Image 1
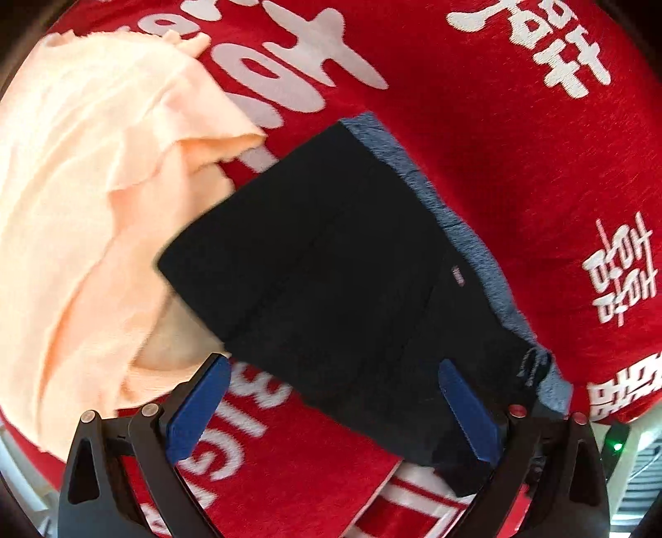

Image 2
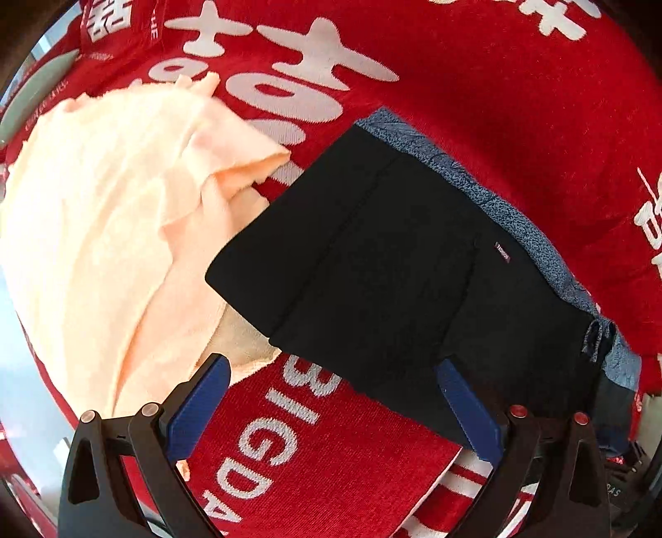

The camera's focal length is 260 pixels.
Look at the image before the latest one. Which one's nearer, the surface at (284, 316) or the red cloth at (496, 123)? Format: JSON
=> {"result": "surface at (284, 316)"}
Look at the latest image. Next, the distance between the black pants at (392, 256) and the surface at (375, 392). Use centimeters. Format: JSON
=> {"result_cm": 7.7}
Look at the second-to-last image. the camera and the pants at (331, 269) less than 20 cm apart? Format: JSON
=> {"result": true}
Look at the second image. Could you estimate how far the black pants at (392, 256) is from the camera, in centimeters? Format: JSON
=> {"result_cm": 13.8}
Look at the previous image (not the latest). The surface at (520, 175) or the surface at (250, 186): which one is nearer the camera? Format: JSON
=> {"result": "surface at (250, 186)"}
